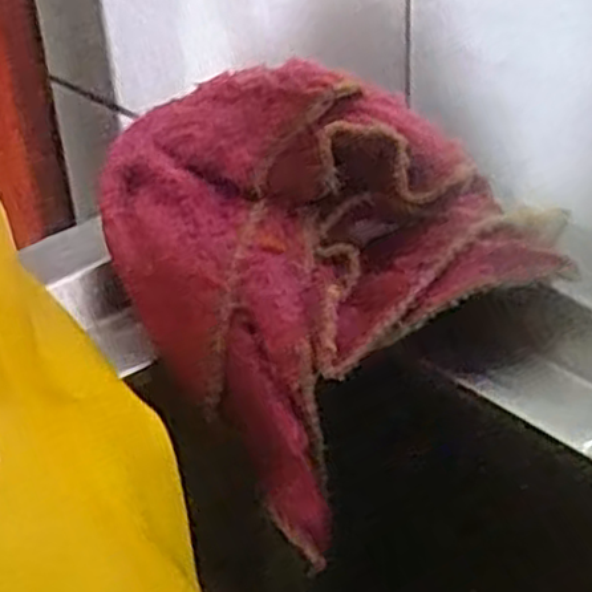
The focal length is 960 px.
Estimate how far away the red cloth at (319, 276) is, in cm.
28.4
